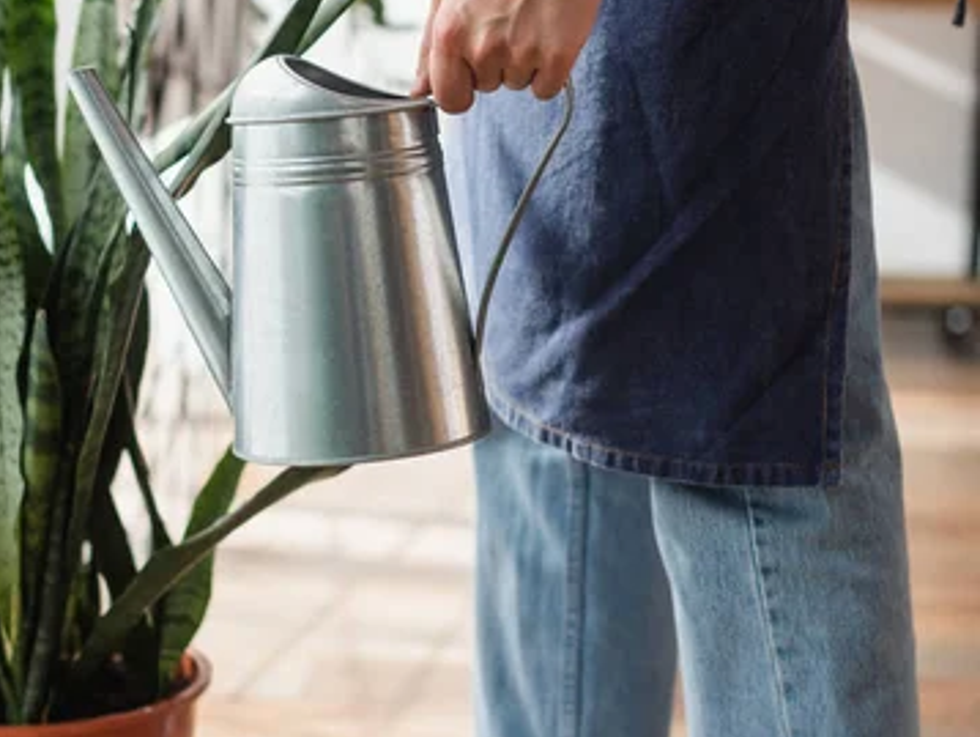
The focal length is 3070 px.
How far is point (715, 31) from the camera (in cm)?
201.7
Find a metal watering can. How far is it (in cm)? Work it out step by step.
Position in the image: (321, 267)
Endpoints: (234, 97), (420, 453)
Size in the image = sqrt((420 - 234)**2 + (453 - 97)**2) = 402 px
Actual size ~ 25.5 cm
Distance from the camera = focal length * actual size / size in the image = 3070 * 25.5 / 402 = 194.7 cm
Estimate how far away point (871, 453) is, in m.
2.11
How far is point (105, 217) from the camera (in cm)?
216.5
